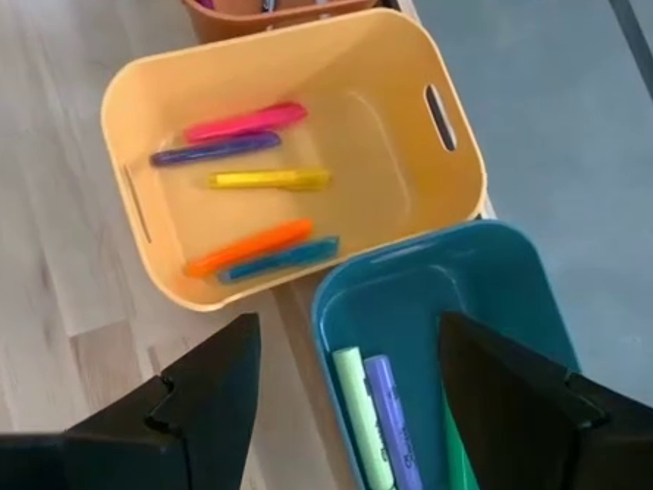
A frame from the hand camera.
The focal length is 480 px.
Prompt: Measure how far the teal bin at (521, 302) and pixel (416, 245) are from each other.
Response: It's about 0.087 m.

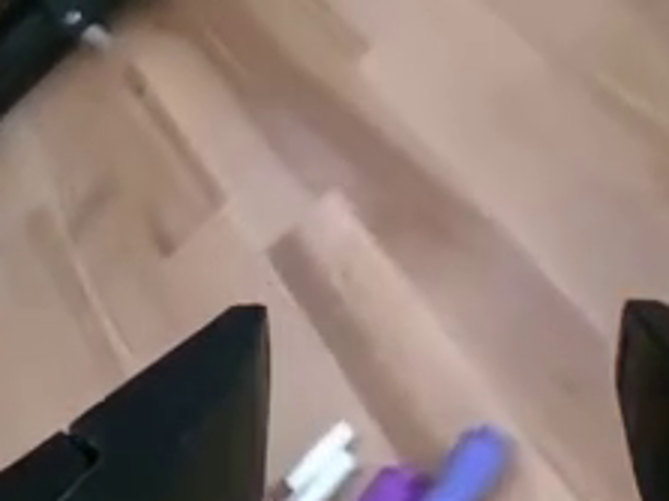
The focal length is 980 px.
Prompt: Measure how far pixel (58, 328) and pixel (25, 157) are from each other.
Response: It's about 0.122 m.

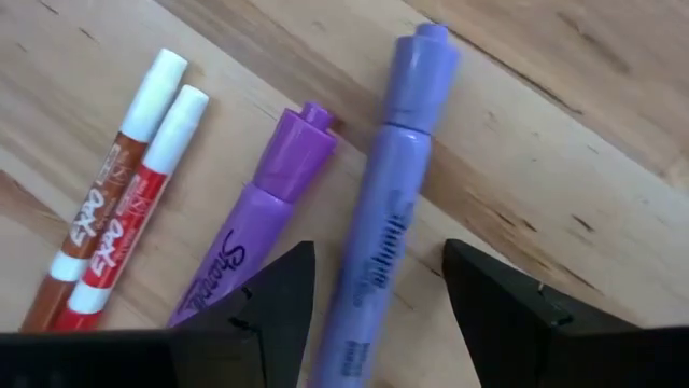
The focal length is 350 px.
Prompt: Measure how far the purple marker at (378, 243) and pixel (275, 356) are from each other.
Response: It's about 0.041 m.

